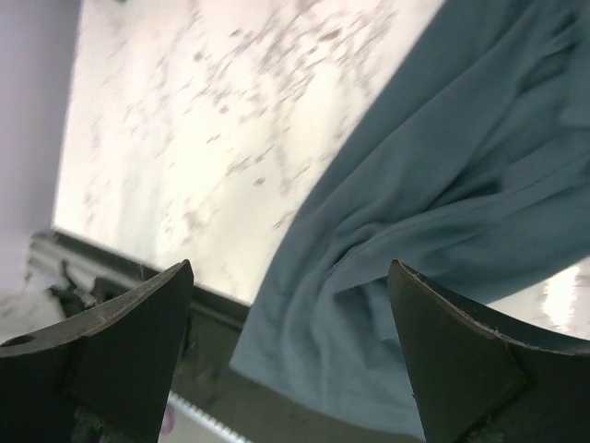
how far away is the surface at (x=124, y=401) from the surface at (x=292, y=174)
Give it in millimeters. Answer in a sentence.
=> The 3D distance between the surface at (x=292, y=174) and the surface at (x=124, y=401) comes to 311 mm.
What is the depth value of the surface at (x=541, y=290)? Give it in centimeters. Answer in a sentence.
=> The surface at (x=541, y=290) appears at a camera distance of 27.3 cm.
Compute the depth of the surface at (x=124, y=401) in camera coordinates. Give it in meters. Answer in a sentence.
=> The depth of the surface at (x=124, y=401) is 0.092 m.
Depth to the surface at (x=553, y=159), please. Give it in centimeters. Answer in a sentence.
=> The surface at (x=553, y=159) sits 25.8 cm from the camera.
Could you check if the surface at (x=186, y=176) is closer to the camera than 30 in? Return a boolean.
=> true
